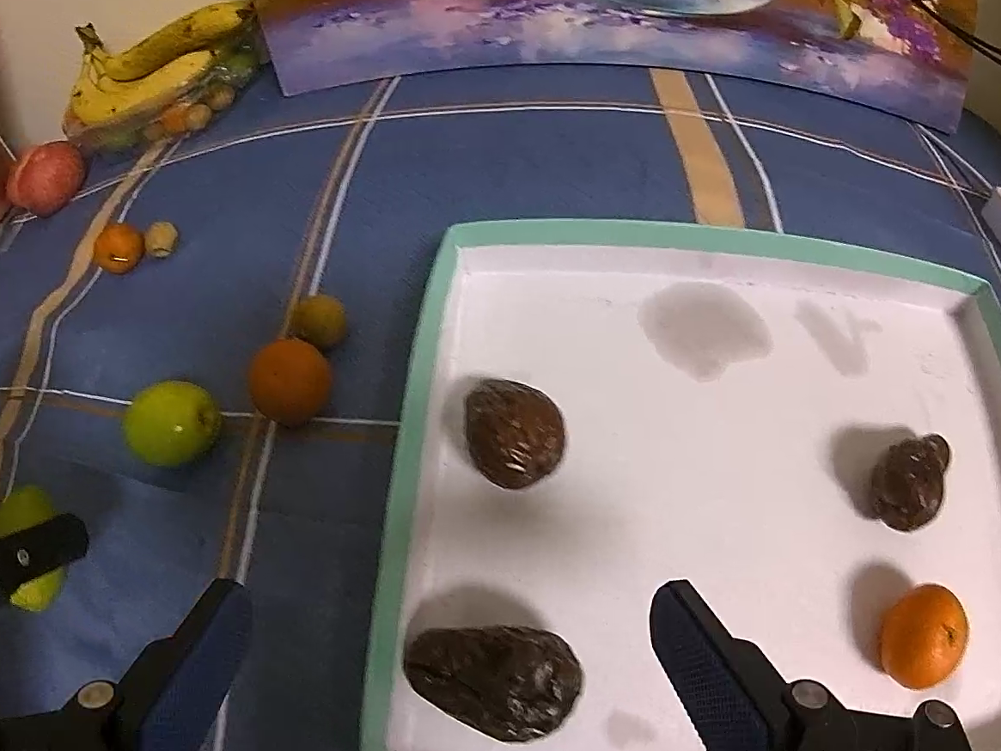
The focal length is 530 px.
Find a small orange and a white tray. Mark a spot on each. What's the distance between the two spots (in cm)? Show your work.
Small orange: pixel (289, 375), depth ~ 20.5 cm
White tray: pixel (729, 484), depth ~ 17.8 cm
Offset in the image plane ~ 17.5 cm
Depth offset = 20.5 - 17.8 = 2.7 cm
Straight-line distance = sqrt(offset in the image plane**2 + depth offset**2) = sqrt(17.5**2 + 2.7**2) = 17.7 cm
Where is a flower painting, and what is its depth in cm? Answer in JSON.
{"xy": [389, 3], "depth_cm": 28.5}
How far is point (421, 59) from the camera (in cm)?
32.3
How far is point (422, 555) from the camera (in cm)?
18.7
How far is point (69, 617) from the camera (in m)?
0.21
